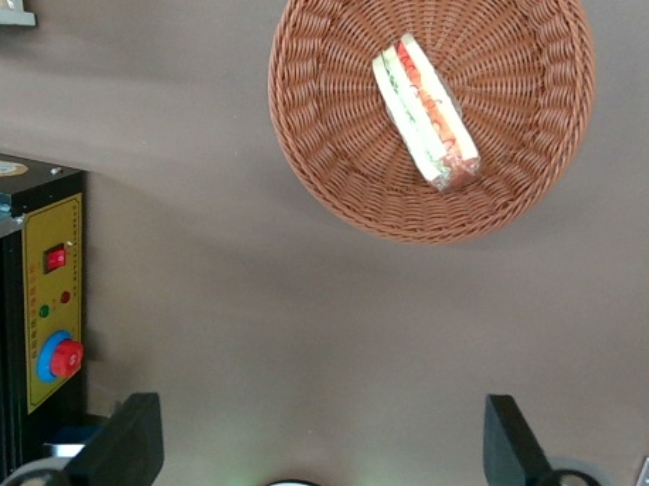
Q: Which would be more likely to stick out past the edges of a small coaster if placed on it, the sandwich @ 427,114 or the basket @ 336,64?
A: The basket
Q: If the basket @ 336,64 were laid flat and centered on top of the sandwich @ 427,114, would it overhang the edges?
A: Yes
